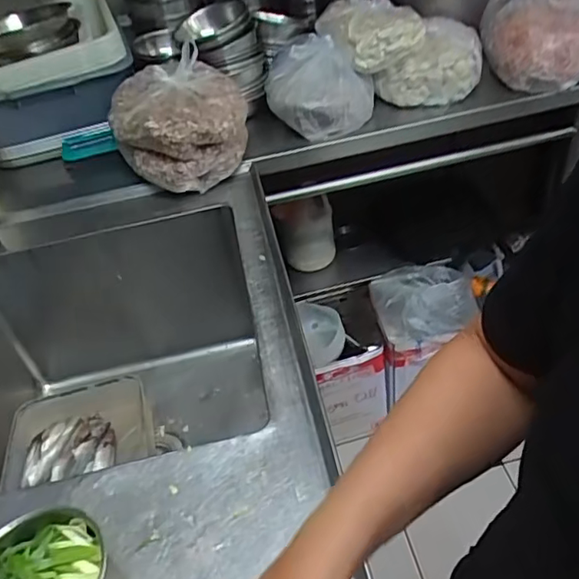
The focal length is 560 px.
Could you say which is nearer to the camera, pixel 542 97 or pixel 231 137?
pixel 231 137

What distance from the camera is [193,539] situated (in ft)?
1.86

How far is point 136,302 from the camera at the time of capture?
1.14 metres

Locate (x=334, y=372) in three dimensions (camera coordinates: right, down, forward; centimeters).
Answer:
(10.5, 19.5, 131.1)

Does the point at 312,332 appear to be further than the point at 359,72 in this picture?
Yes

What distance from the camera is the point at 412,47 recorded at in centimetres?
111.7

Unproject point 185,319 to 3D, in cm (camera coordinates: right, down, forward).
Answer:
(-22.5, 6.4, 121.0)

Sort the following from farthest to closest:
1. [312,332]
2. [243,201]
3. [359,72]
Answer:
[312,332] → [359,72] → [243,201]

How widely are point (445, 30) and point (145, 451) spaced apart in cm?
100.4

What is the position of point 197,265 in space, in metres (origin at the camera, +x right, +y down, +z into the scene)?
(-0.185, -0.049, 1.127)

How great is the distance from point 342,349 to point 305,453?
2.286ft

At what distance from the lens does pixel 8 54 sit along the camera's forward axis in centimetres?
121.1

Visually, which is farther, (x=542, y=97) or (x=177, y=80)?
(x=542, y=97)

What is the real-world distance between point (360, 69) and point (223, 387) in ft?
2.27

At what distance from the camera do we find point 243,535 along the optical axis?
56.0 centimetres

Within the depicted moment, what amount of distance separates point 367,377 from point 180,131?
0.74m

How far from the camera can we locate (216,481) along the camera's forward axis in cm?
60.9

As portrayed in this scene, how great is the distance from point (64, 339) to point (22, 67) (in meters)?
0.57

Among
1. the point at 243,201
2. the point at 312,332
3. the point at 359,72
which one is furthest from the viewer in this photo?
the point at 312,332

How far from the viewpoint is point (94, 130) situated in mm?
1174

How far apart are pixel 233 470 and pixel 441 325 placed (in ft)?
2.71

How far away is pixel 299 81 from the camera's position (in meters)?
1.10

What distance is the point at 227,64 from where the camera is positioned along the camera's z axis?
1.10 m
